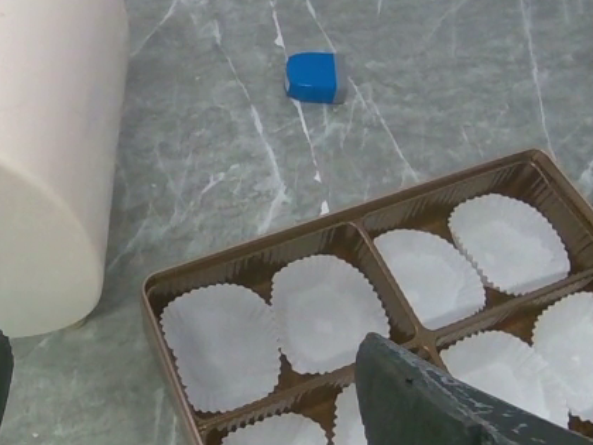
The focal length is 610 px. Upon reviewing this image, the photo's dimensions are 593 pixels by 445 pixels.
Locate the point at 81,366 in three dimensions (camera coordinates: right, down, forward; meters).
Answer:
(-0.146, 0.097, 0.392)

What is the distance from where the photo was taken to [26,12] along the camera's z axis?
25.4 cm

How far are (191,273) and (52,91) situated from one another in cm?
16.8

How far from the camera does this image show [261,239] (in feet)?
1.322

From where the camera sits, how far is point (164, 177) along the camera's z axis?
0.485m

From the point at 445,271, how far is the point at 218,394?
192mm

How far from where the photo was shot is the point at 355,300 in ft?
1.422

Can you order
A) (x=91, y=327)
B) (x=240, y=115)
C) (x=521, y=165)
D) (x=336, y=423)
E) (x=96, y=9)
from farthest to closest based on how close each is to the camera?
1. (x=240, y=115)
2. (x=521, y=165)
3. (x=91, y=327)
4. (x=336, y=423)
5. (x=96, y=9)

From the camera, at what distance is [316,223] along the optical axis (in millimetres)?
420

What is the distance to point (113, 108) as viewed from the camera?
335 mm

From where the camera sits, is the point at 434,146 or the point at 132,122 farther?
the point at 434,146

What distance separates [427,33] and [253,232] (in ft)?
0.949

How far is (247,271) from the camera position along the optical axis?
0.422 meters

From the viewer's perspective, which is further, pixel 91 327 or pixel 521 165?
pixel 521 165

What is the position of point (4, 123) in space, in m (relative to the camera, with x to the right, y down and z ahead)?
(-0.112, -0.039, 0.225)

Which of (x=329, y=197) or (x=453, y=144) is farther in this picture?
(x=453, y=144)

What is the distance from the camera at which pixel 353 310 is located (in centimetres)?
43.1

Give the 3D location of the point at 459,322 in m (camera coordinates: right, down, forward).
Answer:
(0.104, 0.066, 0.411)

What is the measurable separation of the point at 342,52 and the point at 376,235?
211mm

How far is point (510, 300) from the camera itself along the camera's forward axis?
45.5 cm

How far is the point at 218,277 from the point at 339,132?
0.194 metres

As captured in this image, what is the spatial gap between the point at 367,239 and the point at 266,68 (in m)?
0.220

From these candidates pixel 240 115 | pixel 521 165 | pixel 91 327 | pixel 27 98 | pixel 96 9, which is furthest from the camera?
pixel 240 115
